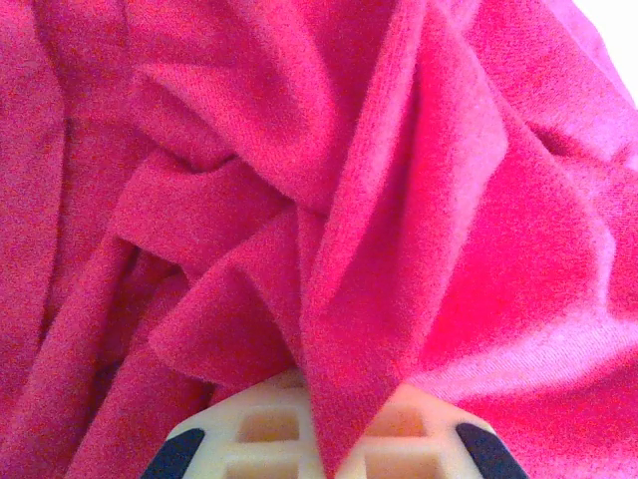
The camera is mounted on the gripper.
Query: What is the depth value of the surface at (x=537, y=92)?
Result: 99 millimeters
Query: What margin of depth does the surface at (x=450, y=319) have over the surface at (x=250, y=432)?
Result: 21 millimeters
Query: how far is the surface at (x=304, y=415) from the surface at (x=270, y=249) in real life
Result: 33 millimeters
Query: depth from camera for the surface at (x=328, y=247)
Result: 69 millimeters
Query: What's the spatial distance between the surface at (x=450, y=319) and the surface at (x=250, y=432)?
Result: 49 millimeters
